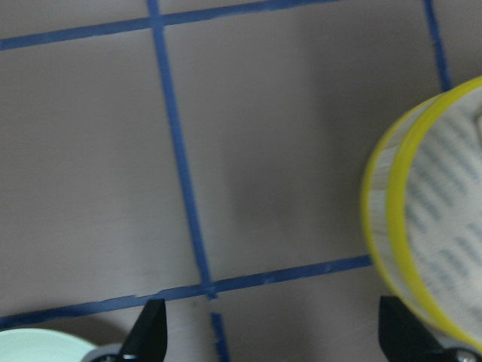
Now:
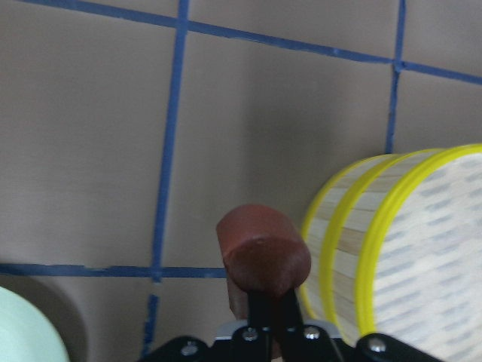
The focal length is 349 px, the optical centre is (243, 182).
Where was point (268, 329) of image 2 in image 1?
on the gripper
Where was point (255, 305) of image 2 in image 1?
on the gripper
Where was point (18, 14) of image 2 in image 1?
out of view
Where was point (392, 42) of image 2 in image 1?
out of view
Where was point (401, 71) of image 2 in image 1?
out of view
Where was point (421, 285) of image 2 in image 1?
out of view
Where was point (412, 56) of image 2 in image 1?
out of view
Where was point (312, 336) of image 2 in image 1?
on the gripper
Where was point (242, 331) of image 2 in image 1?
on the gripper
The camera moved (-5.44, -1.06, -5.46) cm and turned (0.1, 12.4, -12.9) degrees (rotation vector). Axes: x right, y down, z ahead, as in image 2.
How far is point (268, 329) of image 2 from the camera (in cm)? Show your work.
Match in image 1: it moves with the camera, so can't triangulate
Depth by eye ≈ 12.1 cm
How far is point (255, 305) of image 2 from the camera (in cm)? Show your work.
Match in image 1: it moves with the camera, so can't triangulate
Depth by eye ≈ 13.8 cm
